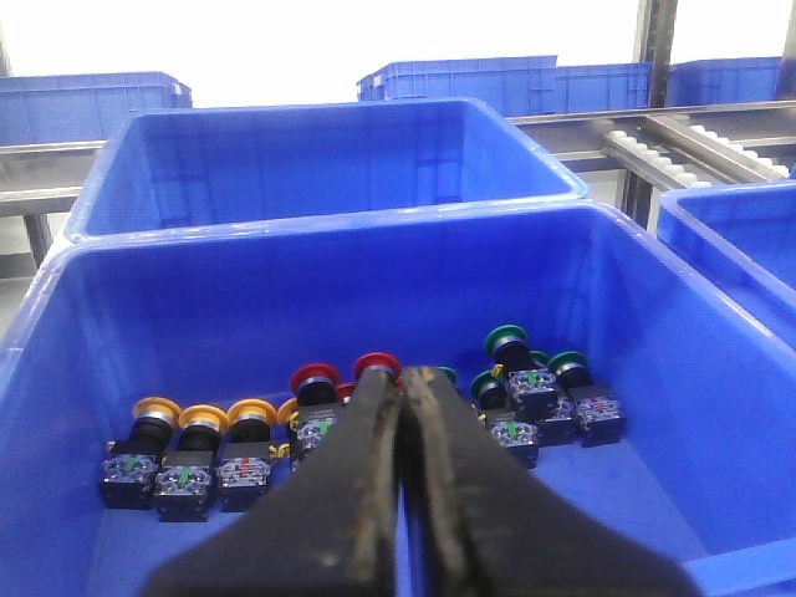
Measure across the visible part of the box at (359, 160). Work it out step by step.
Physical span ≈ 42.9 cm
Edges: (87, 179), (540, 149)
Apparent span = √((540 − 87)² + (179 − 149)²) = 454 px
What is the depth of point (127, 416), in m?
0.480
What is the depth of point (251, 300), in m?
0.473
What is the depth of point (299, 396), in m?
0.455
